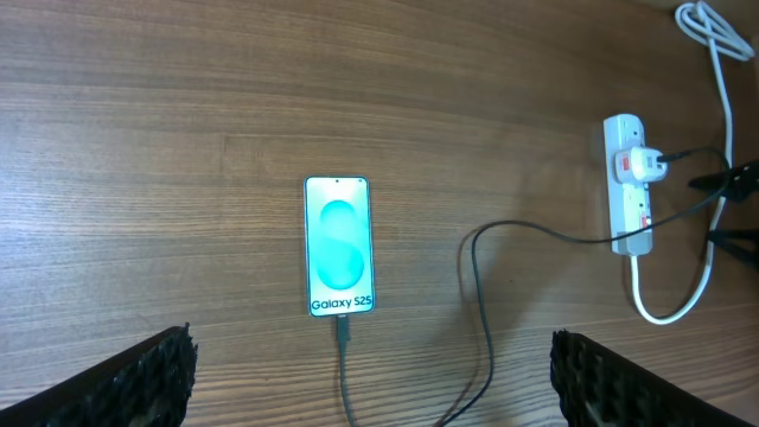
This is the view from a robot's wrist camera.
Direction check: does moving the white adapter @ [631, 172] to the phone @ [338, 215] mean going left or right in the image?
Left
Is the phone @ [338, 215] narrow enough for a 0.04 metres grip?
No
